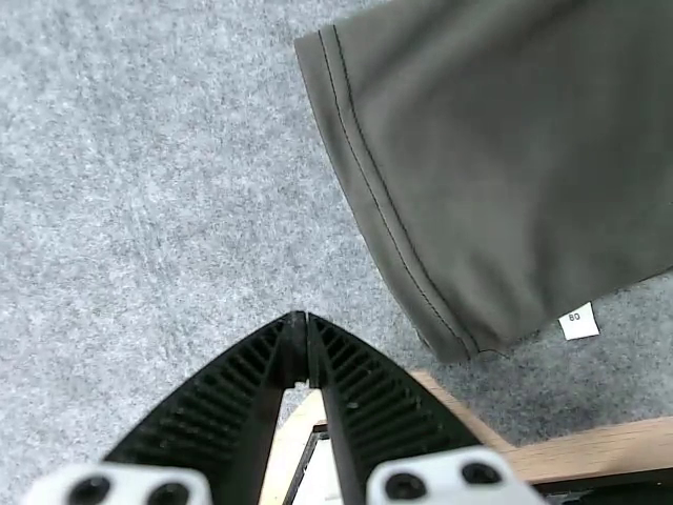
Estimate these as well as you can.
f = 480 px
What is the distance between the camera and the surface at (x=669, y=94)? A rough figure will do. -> About 0.20 m
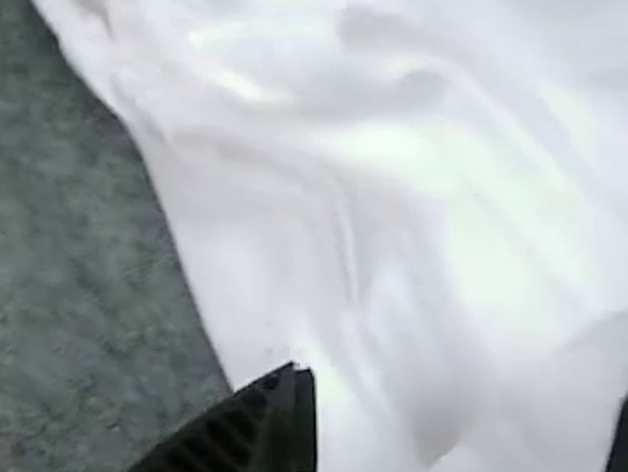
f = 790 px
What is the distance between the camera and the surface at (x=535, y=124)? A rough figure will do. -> About 0.18 m
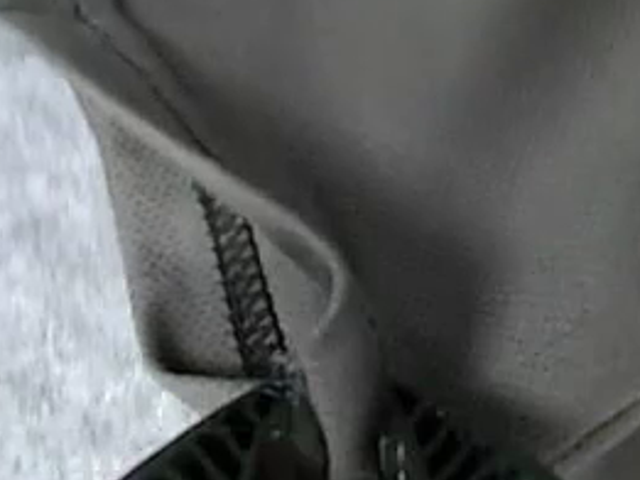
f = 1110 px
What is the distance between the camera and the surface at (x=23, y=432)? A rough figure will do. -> About 0.22 m
